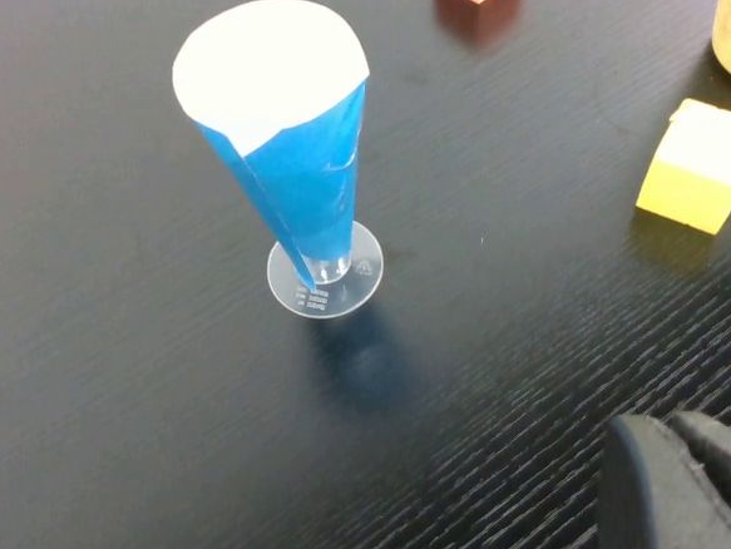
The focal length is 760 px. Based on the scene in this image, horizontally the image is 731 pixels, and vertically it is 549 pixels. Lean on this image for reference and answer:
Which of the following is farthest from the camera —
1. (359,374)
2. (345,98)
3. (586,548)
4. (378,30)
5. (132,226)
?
(378,30)

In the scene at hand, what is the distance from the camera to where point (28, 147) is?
40.0 cm

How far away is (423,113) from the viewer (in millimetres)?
386

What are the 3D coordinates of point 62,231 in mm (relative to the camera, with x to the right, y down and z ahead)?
(-145, -21, 369)

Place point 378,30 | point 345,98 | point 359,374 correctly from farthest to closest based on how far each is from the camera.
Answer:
1. point 378,30
2. point 359,374
3. point 345,98

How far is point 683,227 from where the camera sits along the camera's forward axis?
33.6 cm

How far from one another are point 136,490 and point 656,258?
23.5 cm

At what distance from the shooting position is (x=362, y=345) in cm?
32.2

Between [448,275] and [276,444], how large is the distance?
104mm

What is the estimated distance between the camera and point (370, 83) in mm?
400

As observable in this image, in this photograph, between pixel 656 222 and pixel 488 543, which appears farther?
pixel 656 222

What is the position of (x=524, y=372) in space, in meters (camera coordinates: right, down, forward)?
(0.065, 0.040, 0.309)

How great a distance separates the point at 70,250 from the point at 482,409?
20.5 cm

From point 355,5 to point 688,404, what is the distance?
276 mm

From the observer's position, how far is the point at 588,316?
319mm

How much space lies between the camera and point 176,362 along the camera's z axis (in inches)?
12.87

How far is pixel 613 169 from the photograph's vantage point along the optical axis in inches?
14.03

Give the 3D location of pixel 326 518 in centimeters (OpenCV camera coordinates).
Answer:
(-1.5, 9.2, 28.7)

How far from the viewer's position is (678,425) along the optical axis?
108mm

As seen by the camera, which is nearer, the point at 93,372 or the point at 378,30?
the point at 93,372

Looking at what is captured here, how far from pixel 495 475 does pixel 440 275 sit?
9.1cm

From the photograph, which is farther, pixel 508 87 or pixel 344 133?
pixel 508 87

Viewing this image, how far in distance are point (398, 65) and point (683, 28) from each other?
149mm
